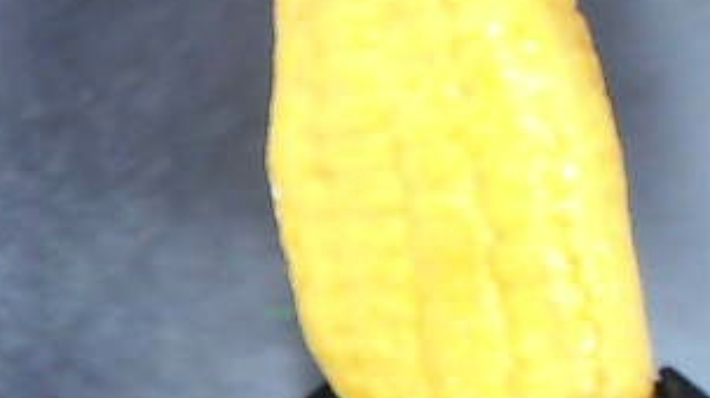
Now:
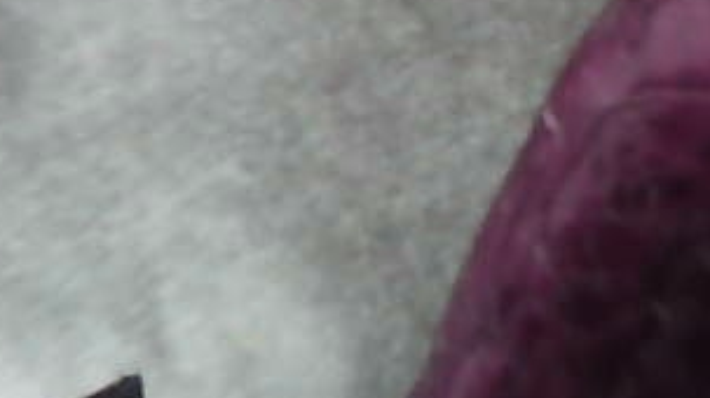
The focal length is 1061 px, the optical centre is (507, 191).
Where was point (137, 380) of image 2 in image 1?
on the gripper
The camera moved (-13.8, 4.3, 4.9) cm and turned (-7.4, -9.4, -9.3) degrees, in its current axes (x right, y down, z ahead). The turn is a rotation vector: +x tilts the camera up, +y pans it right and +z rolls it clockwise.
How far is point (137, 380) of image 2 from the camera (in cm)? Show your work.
Match in image 1: it moves with the camera, so can't triangulate
Depth ~ 13.0 cm
